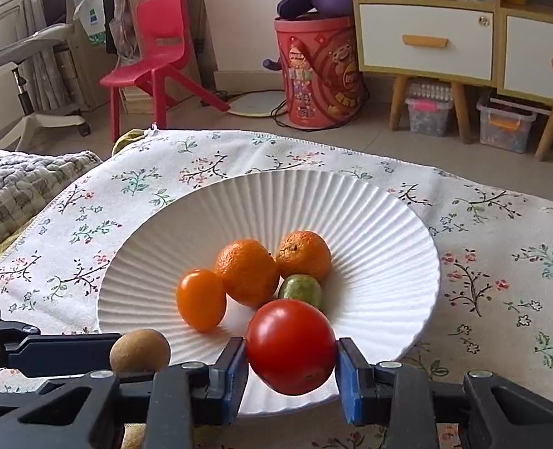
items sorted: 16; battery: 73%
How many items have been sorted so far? 16 items
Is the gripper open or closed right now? The gripper is closed around a round red item.
Find the real distance, not the image one, between the tomato at 291,346 and the spot at pixel 381,257. No need to be exact. Roughly 14 centimetres
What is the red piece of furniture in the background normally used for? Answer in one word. Sitting
In terms of distance to the camera, which is greater: the spot at pixel 401,78 or the spot at pixel 328,352? The spot at pixel 401,78
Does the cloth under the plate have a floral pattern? Yes, it does.
How far does the camera sit from the spot at pixel 493,269? No need to be exact. Roughly 27 centimetres
From the camera's viewpoint, is the tomato at 291,346 closer in than the spot at pixel 381,257? Yes
